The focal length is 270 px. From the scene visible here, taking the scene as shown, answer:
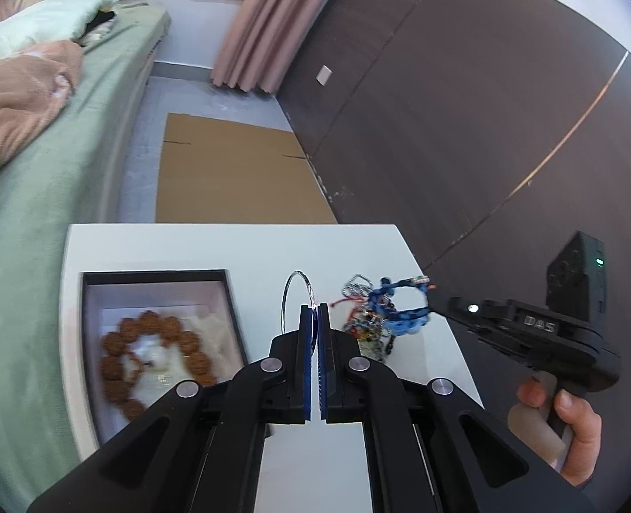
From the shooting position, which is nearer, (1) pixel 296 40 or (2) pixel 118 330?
(2) pixel 118 330

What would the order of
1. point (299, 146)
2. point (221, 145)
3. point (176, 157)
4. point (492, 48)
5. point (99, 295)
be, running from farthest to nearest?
point (299, 146)
point (221, 145)
point (176, 157)
point (492, 48)
point (99, 295)

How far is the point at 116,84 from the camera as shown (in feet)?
1.080

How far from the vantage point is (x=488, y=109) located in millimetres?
545

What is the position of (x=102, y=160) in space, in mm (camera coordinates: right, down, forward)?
(-354, -155, 319)

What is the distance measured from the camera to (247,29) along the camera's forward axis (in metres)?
0.979

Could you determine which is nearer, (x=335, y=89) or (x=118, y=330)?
(x=118, y=330)

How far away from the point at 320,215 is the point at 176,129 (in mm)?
737

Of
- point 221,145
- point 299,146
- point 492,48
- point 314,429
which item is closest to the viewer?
point 314,429

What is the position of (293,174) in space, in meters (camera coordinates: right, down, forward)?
(-0.099, -0.362, 1.146)

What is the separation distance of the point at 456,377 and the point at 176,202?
873 millimetres

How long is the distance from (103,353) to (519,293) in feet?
2.530

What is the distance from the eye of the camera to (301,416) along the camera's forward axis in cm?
6.6

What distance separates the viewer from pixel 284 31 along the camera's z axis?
1.099 m

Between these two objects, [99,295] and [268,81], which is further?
[268,81]

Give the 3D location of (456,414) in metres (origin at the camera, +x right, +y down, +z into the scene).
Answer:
(0.037, 0.042, 0.054)

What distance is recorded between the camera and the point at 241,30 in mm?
963

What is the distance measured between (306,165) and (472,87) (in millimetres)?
845

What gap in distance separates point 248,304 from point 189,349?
3.03 inches

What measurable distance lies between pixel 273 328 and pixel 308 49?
1601 mm

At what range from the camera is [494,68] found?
49.2 cm

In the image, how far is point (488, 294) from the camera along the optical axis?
1.985 ft

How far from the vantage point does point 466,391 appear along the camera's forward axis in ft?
0.968
